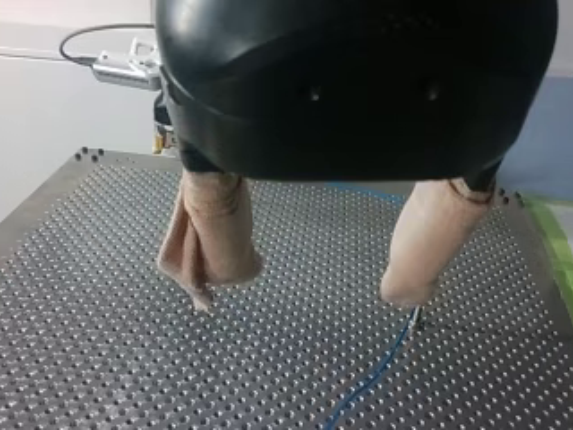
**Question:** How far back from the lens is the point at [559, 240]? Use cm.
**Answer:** 85.3

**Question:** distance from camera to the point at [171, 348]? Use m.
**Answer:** 0.605

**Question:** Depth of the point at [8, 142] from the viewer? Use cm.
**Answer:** 153.6

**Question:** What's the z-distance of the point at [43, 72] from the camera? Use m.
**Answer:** 1.428

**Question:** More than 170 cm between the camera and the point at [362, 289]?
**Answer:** nope

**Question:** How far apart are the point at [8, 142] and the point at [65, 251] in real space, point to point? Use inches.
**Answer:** 37.3

